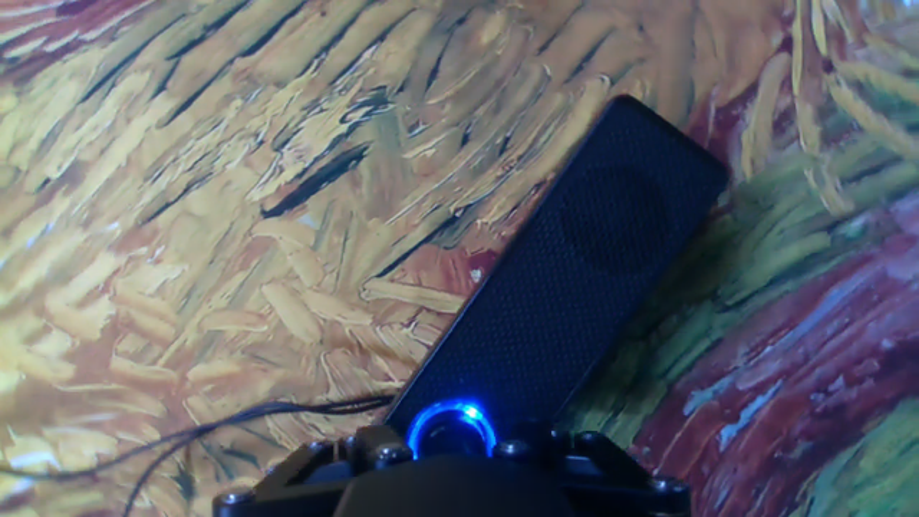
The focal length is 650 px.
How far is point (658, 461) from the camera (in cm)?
31.5
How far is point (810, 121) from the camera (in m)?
0.316
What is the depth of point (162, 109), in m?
0.330
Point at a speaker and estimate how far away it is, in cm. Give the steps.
Pixel: (621, 213)
Edge pixels: (458, 435), (678, 131)
Span in pixels = sqrt((678 - 458)**2 + (435 - 131)**2) = 375 px
Real span ~ 14.8 cm
Distance from the camera = focal length * real span / span in pixels = 650 * 14.8 / 375 = 25.7 cm
